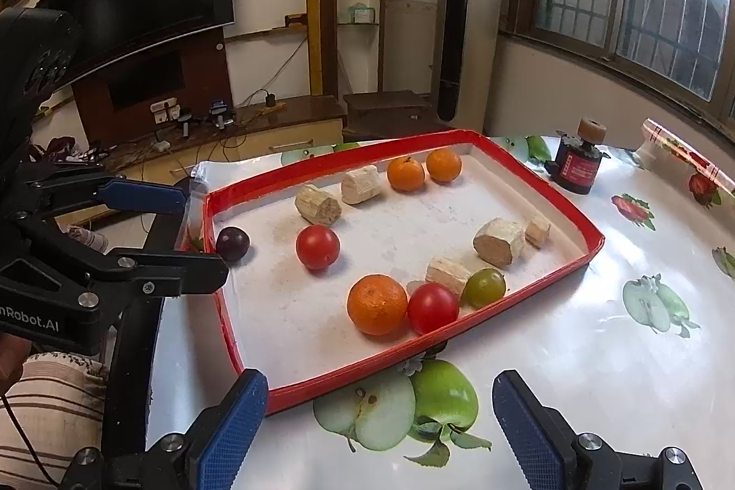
camera proximity the red tomato seen at x=431, y=310 vs the small dark fruit seen at x=234, y=243	The red tomato
the red tomato seen at x=431, y=310 width across	0.03 m
